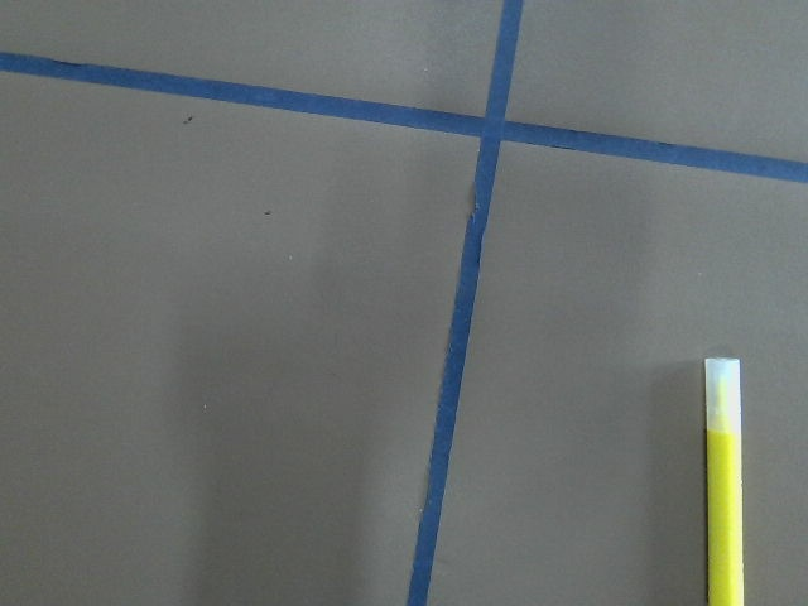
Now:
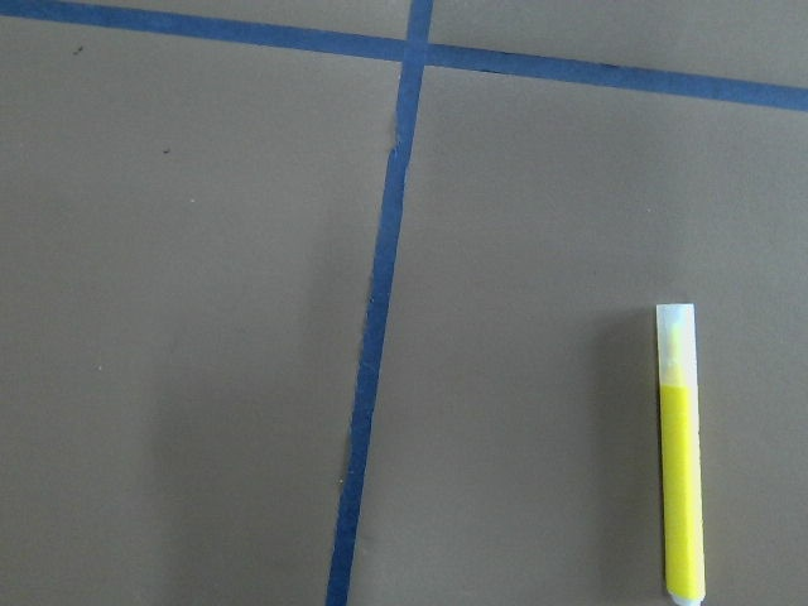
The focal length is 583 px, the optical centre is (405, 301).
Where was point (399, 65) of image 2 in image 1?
[478, 139]
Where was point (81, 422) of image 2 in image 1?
[187, 453]
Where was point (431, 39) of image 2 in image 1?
[507, 117]
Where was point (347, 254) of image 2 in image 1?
[429, 308]
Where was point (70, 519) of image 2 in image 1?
[175, 540]
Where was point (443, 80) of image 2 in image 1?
[518, 154]
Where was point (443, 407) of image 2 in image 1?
[513, 446]
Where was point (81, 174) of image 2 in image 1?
[190, 232]
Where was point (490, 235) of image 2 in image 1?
[557, 293]
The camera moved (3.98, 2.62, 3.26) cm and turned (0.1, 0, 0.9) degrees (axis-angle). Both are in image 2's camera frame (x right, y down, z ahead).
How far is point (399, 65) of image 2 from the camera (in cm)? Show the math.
Same point in image 1: (478, 139)
Lens distortion: small
With the camera's turn undone = (478, 139) rotated by (-0.1, 0, -0.9) degrees = (475, 139)
Disparity in x = 475 − 399 = 76 px
Pixels from centre = 475 − 405 = 70 px
Depth = (focal length × move right − pixels from centre × move ahead) / disparity = (583 × 3.98 − 70 × 3.26) / 76 = (2320.34 − 228.2) / 76 = 2092.14 / 76 = 27.5 cm
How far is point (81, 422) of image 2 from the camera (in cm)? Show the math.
Same point in image 1: (187, 453)
Lens distortion: small
With the camera's turn undone = (187, 453) rotated by (-0.1, 0, -0.9) degrees = (189, 457)
Disparity in x = 189 − 81 = 108 px
Pixels from centre = 189 − 405 = -216 px
Depth = (focal length × move right − pixels from centre × move ahead) / disparity = (583 × 3.98 − (-216) × 3.26) / 108 = (2320.34 − (-704.16)) / 108 = 3024.5 / 108 = 28.0 cm
